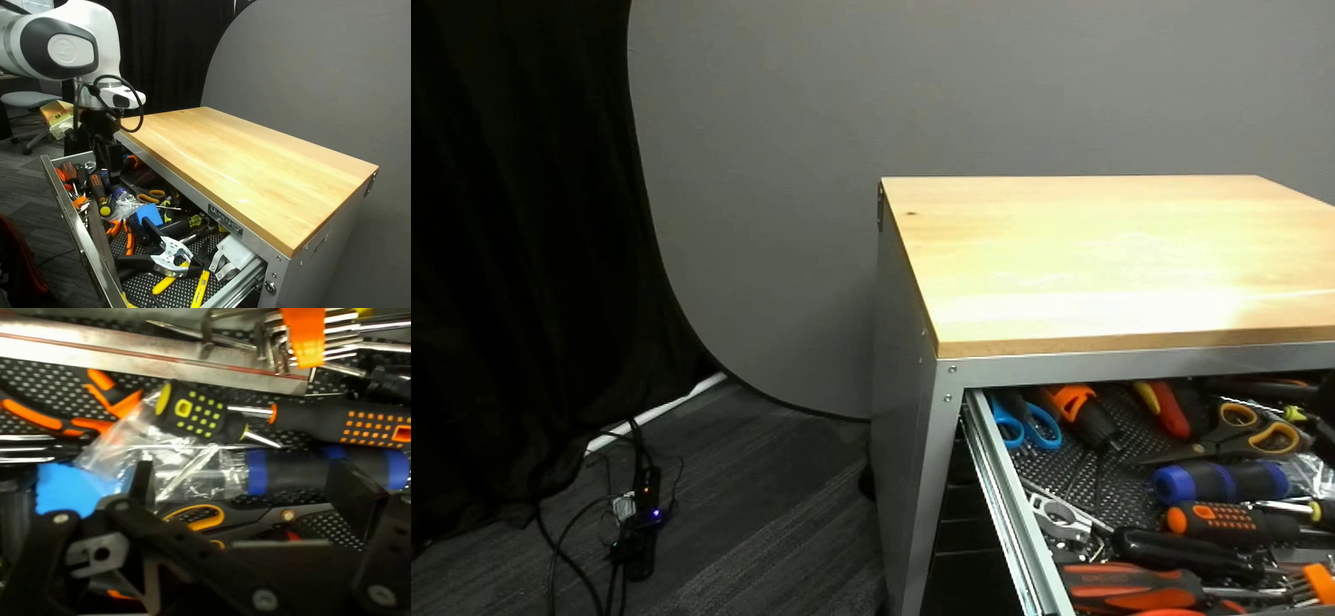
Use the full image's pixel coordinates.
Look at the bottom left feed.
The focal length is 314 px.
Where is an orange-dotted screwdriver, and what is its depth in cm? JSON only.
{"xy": [322, 421], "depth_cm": 25.6}
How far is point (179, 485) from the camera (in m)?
0.279
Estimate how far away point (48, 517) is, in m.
0.105
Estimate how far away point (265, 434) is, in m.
0.276
